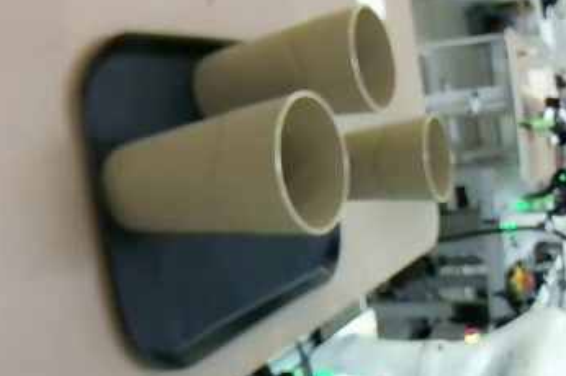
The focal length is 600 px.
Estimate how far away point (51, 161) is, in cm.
36.5
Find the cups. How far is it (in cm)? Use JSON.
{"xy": [244, 167], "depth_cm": 32.7}
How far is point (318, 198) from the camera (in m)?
0.390
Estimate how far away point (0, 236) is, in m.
0.330
